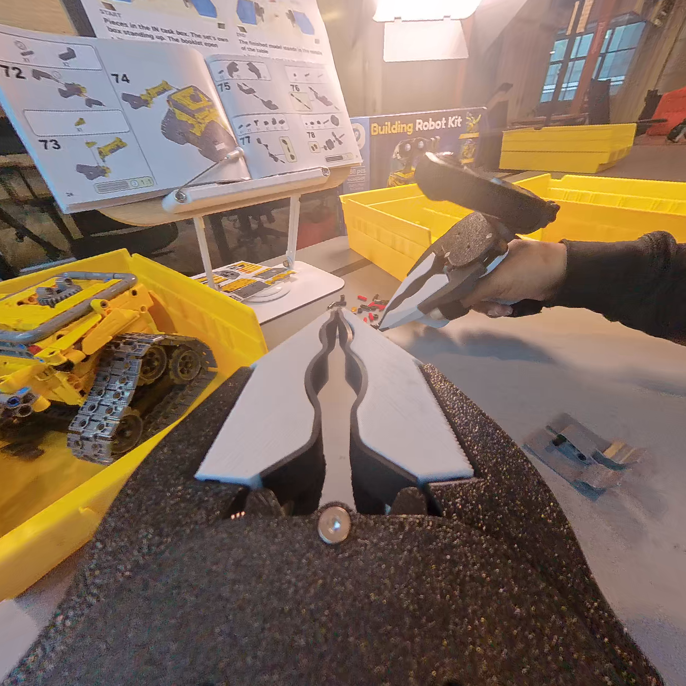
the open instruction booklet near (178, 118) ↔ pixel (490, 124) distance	96.9 centimetres.
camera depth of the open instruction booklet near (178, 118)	29.2 centimetres.
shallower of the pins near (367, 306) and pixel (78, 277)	Pixel (78, 277).
